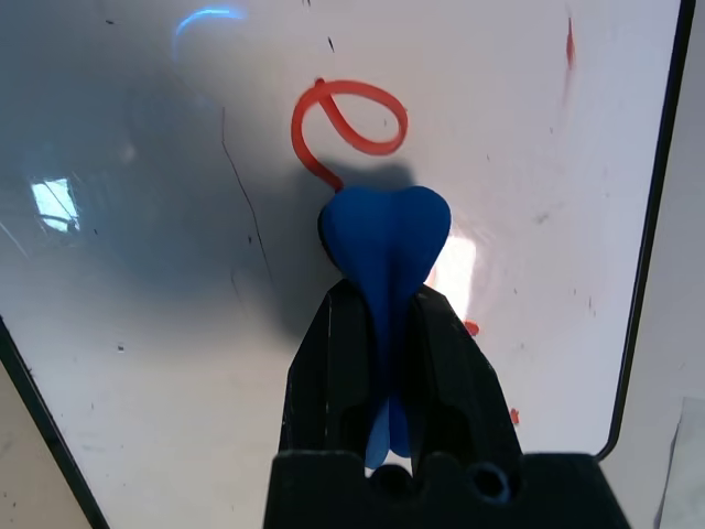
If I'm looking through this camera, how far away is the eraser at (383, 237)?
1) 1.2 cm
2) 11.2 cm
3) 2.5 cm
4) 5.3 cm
2)
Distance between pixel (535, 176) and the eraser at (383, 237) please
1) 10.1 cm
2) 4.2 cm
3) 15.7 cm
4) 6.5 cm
4)
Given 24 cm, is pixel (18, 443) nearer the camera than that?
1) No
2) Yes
2)
